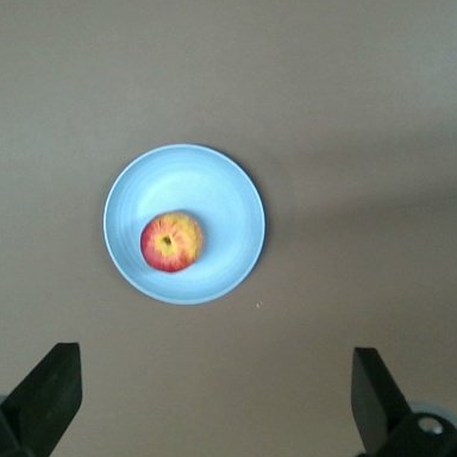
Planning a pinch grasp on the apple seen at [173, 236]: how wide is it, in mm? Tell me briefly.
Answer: Width-wise, the apple seen at [173, 236] comes in at 72 millimetres.
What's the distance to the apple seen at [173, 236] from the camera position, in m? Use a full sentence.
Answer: The apple seen at [173, 236] appears at a camera distance of 0.531 metres.
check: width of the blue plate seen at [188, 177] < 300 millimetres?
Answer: yes
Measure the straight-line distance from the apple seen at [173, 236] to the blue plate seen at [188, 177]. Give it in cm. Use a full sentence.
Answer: The distance of the apple seen at [173, 236] from the blue plate seen at [188, 177] is about 8.6 centimetres.
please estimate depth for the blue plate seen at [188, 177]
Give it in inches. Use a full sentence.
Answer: The estimated depth of the blue plate seen at [188, 177] from the camera is 22.9 inches.
